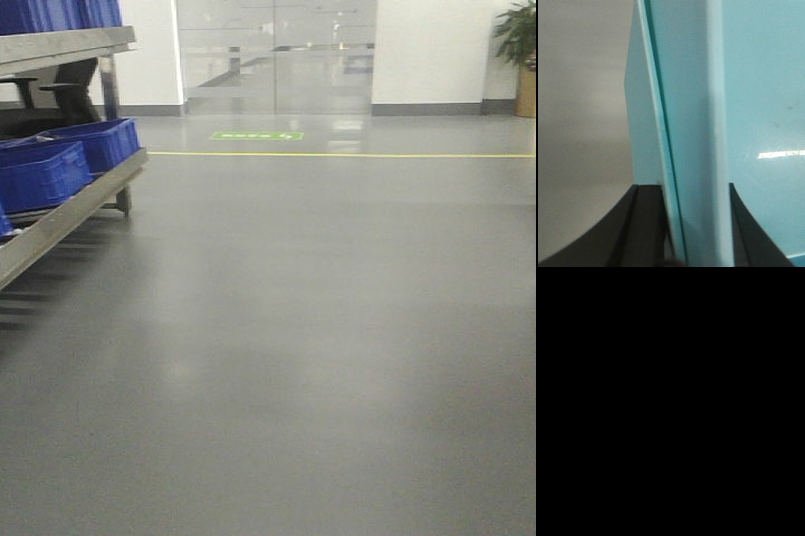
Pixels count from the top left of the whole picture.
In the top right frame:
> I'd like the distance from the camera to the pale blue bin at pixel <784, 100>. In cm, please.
19.7 cm
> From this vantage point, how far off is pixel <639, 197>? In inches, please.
3.8 in
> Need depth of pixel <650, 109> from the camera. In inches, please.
5.0 in
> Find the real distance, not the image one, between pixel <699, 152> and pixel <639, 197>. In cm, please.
3.1 cm
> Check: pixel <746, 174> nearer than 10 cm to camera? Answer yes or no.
no
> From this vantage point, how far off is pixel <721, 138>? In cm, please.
7.2 cm
